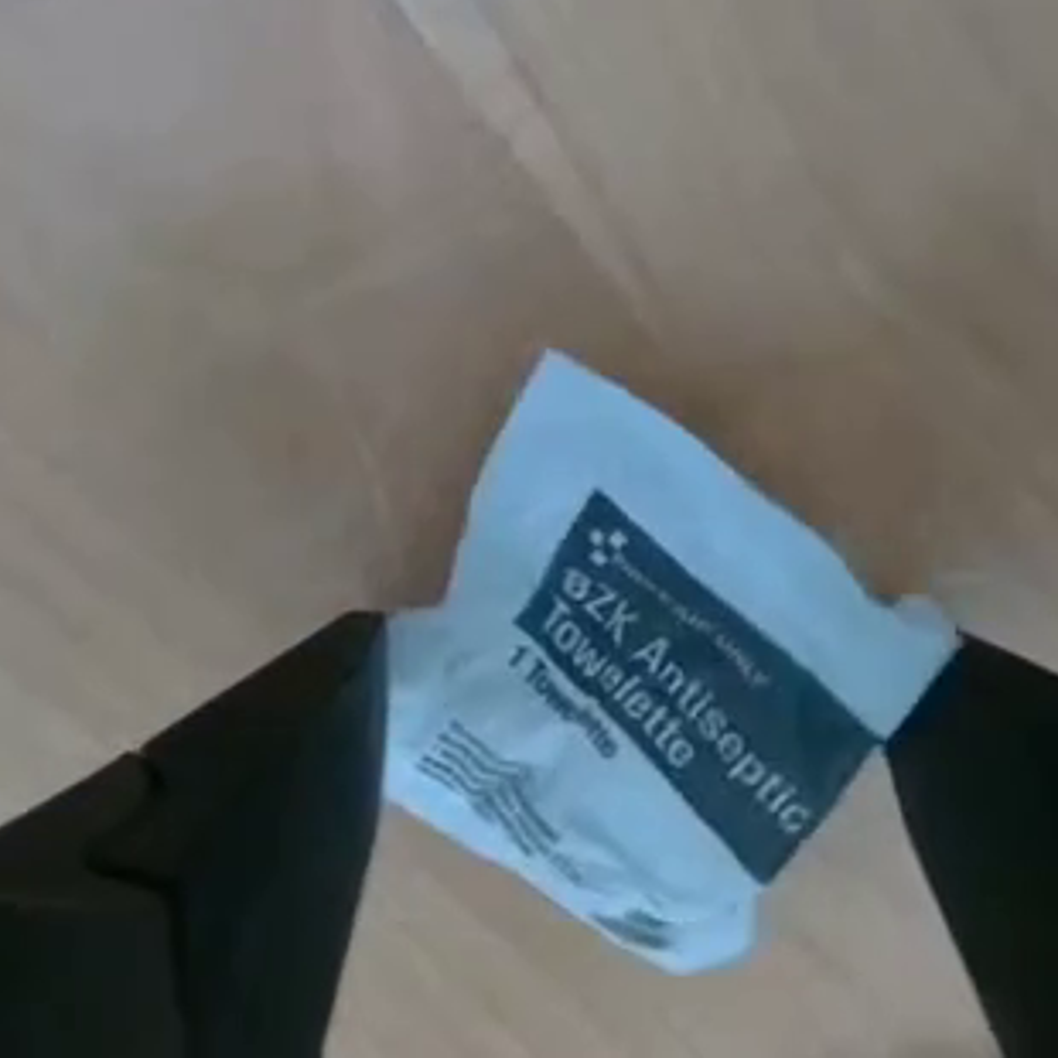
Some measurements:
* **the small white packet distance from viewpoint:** 9.5 centimeters.
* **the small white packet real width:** 3.8 centimeters.
